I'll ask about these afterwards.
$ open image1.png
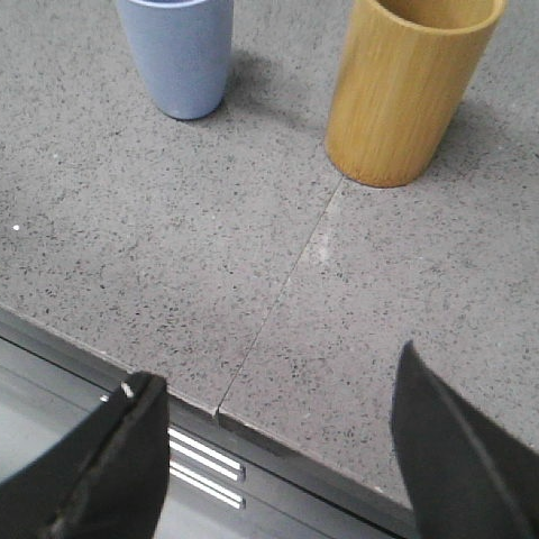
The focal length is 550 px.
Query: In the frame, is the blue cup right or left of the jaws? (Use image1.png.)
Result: Left
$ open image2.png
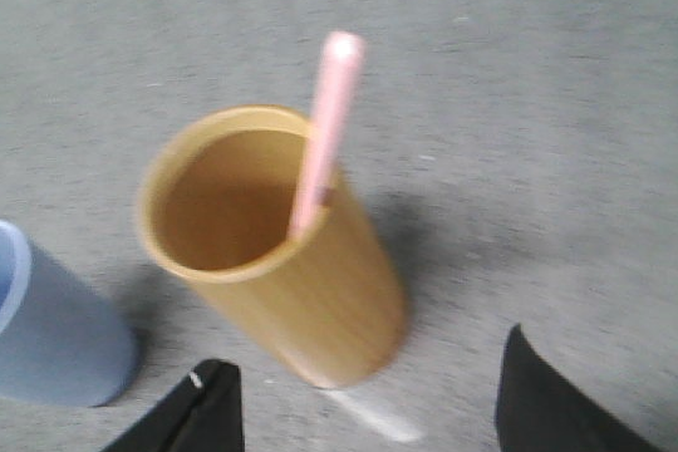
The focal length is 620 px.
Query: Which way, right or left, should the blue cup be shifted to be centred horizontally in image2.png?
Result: Right
